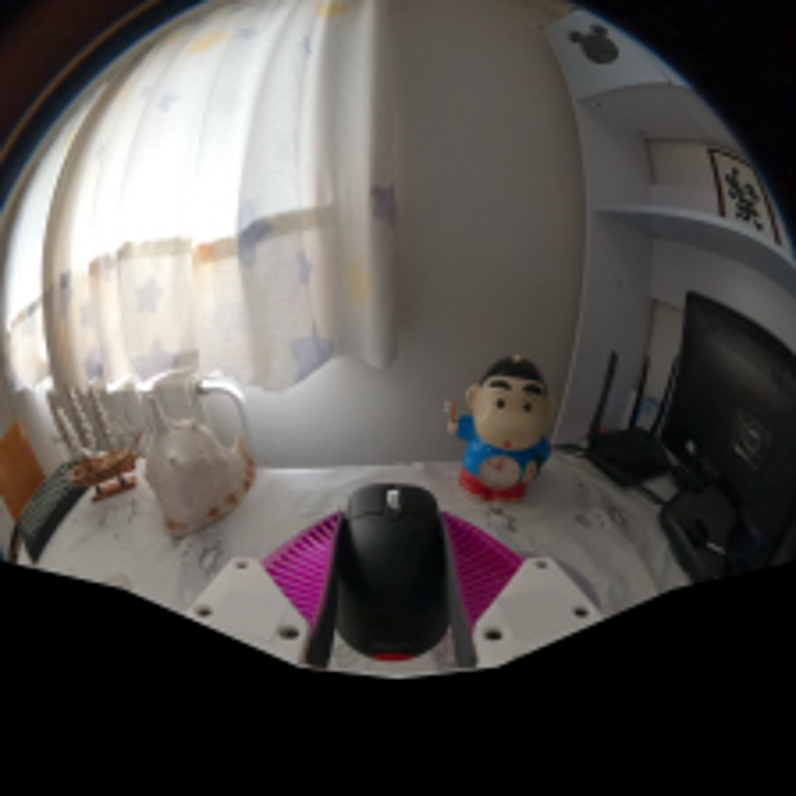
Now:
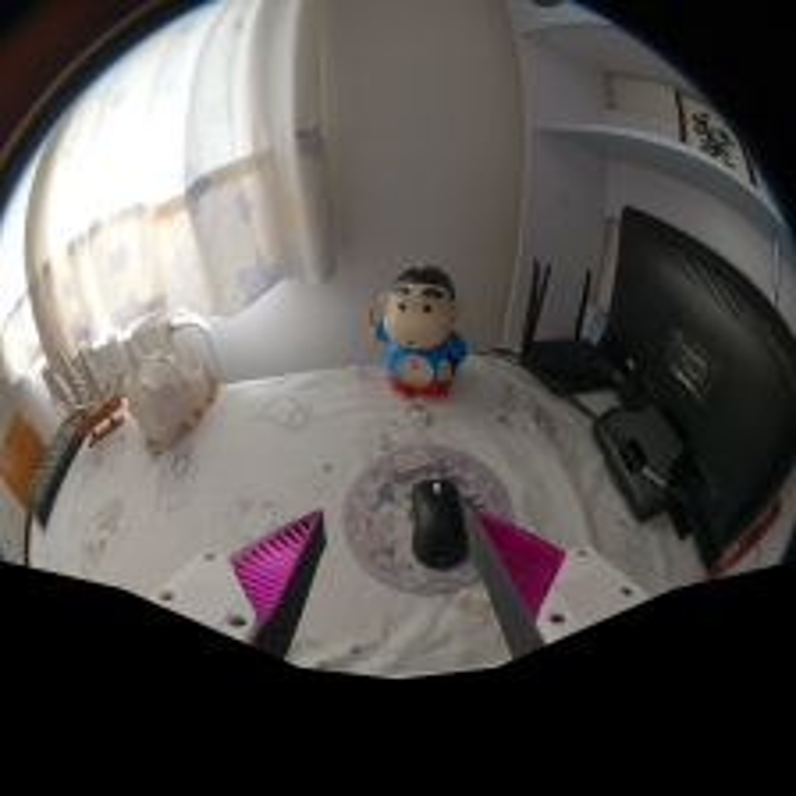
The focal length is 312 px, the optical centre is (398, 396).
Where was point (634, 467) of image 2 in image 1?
[699, 543]
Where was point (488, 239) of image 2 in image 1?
[548, 328]
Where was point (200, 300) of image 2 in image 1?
[240, 366]
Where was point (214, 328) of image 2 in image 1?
[251, 401]
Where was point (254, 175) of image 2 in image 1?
[315, 232]
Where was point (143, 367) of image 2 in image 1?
[171, 435]
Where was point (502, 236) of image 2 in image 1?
[561, 324]
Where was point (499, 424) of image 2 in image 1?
[578, 524]
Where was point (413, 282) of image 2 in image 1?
[512, 376]
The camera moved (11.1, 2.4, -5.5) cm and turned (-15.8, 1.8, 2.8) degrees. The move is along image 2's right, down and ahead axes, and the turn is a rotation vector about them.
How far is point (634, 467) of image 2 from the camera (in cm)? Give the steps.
In image 1: (699, 543)
Lens distortion: too large to triangulate
Depth by eye ≈ 35.8 cm
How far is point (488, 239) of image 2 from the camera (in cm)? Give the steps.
In image 1: (548, 328)
Lens distortion: too large to triangulate
Depth by eye ≈ 68.5 cm
